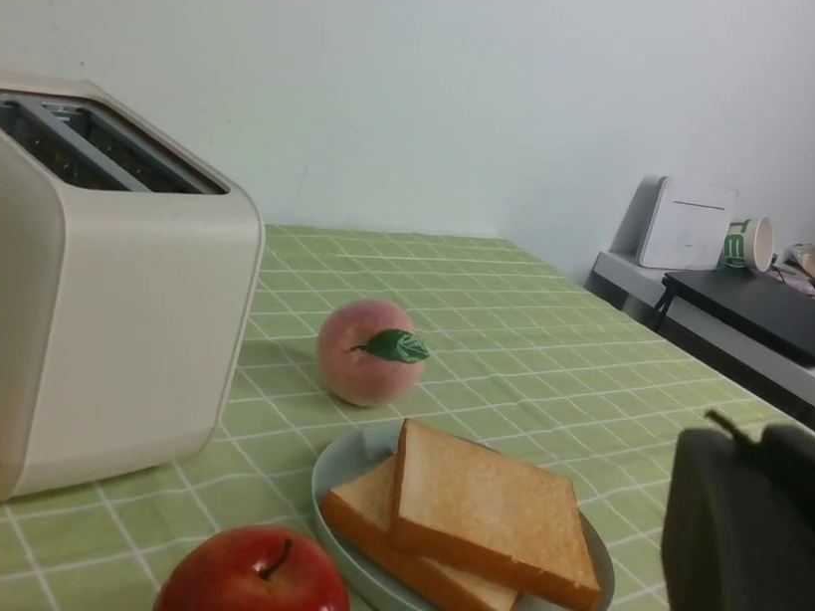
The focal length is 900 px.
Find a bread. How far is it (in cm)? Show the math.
Location: (485, 517)
Opposite edges: (395, 481), (586, 547)
Apparent size = √((586 - 395)² + (547 - 481)²) = 202 px
Physical size ≈ 11.8 cm
Depth = focal length × physical size / apparent size = 900 × 11.8 / 202 = 52.6 cm
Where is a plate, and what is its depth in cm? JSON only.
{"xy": [365, 448], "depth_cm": 57.9}
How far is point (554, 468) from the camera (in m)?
0.67
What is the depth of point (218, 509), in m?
0.50
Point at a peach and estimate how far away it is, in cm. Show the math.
Location: (370, 350)
Opposite edges: (344, 306), (393, 398)
Apparent size = √((393 - 344)² + (398 - 306)²) = 104 px
Physical size ≈ 7.4 cm
Depth = focal length × physical size / apparent size = 900 × 7.4 / 104 = 64.0 cm
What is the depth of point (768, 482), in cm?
10.0
